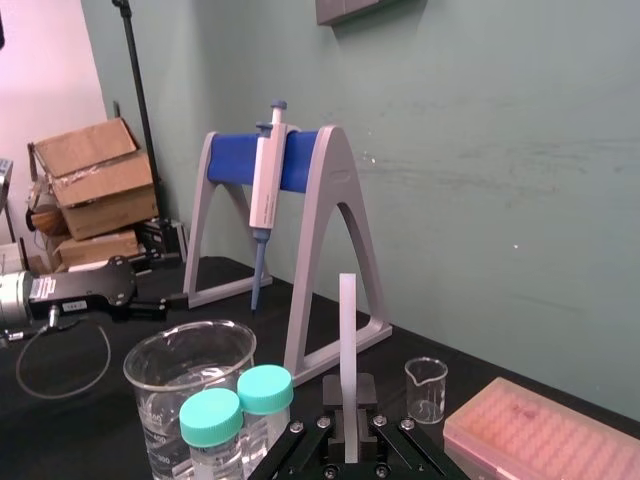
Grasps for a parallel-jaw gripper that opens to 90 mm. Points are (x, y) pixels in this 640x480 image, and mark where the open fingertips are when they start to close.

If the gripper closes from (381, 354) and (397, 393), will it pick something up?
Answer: No

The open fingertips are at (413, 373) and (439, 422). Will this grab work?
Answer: Yes

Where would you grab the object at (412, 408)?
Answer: [[394, 392], [457, 399]]

